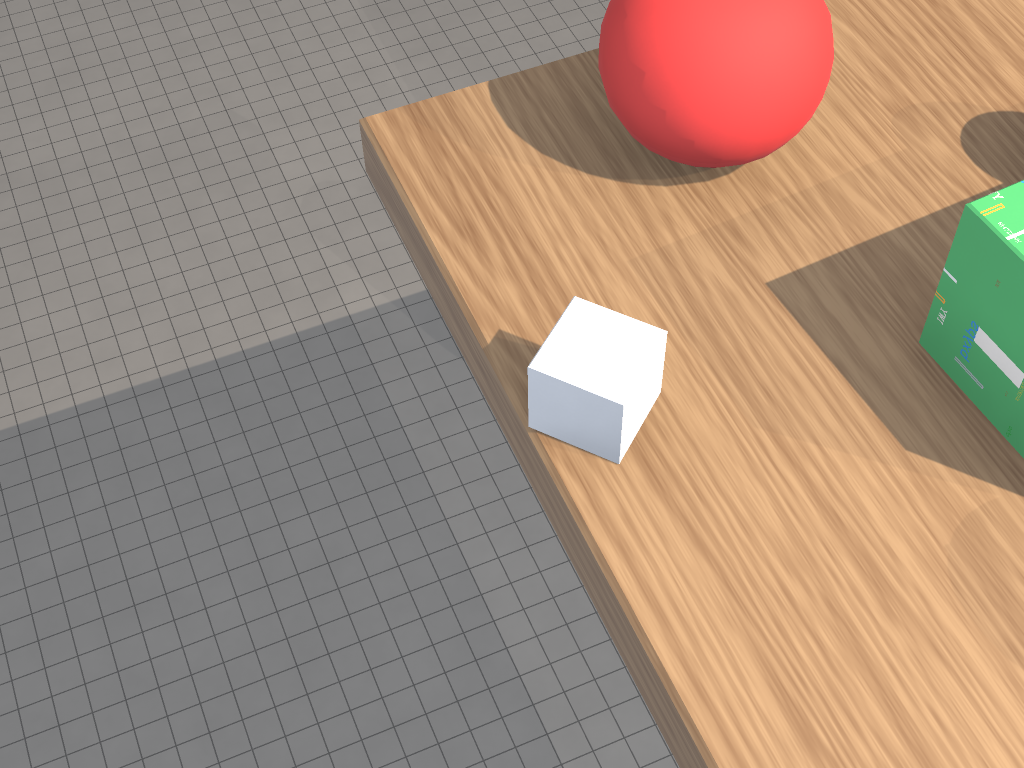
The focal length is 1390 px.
The distance of the block seen at (596, 379) from point (499, 434) is about one hundred thirteen centimetres.
The camera sees point (223, 316) at a depth of one hundred sixty-four centimetres.
Depth comparison of the block seen at (596, 379) and point (499, 434): the farther is point (499, 434).
Point (237, 268) has a depth from the camera of one hundred sixty-eight centimetres.
Between point (547, 357) and point (584, 613), the object deeper in the scene is point (584, 613).
